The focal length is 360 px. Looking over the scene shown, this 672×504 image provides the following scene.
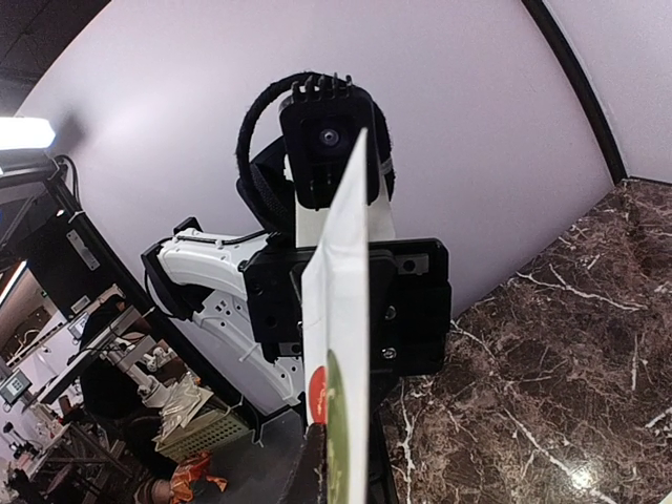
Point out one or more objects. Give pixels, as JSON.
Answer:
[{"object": "sheet", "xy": [345, 305]}]

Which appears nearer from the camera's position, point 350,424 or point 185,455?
point 350,424

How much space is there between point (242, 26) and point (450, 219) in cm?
52.8

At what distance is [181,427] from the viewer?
2.361 feet

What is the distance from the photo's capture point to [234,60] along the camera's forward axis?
22.23 inches

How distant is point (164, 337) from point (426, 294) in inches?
26.01

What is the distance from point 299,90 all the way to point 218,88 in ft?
1.759

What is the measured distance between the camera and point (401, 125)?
607 mm

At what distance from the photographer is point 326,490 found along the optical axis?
0.206 feet

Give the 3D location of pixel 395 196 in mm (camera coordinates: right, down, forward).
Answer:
(125, -101, 640)

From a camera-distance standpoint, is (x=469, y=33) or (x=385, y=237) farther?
(x=469, y=33)

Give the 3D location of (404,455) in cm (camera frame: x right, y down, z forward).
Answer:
(11.3, 29.1, 45.4)

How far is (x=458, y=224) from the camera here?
2.153ft

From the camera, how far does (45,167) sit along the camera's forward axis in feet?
1.777

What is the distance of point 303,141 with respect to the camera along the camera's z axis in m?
0.135

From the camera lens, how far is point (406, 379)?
601mm

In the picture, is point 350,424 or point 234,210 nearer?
point 350,424

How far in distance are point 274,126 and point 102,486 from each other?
337.6cm
